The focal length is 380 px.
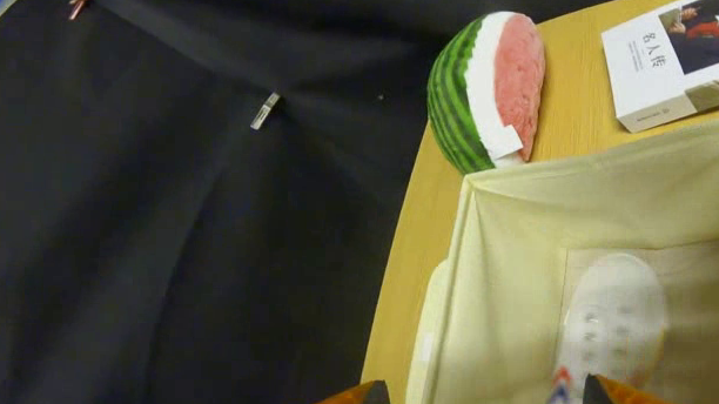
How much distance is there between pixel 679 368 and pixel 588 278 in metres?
0.131

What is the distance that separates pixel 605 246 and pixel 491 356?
0.522 ft

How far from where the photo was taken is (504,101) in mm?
402

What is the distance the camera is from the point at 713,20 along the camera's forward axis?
232 millimetres

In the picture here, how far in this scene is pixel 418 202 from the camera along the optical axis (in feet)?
1.985

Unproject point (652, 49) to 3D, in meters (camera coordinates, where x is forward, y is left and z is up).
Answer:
(0.304, -0.300, 0.209)

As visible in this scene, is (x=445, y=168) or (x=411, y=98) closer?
(x=445, y=168)

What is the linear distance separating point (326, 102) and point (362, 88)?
0.359 feet

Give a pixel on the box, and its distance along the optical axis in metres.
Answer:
[494,290], 0.255 metres

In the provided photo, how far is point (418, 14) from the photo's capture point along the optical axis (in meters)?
0.704

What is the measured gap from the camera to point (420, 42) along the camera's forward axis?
0.771 metres

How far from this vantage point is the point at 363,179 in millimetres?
1086

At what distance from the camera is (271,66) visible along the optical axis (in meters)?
0.914

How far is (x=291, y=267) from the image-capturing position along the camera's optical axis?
944 millimetres

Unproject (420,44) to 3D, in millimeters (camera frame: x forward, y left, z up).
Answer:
(774, -106, 396)

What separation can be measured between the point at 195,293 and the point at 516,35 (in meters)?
0.843

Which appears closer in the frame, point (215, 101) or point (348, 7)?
point (348, 7)

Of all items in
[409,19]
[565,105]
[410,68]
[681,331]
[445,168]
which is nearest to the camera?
[681,331]
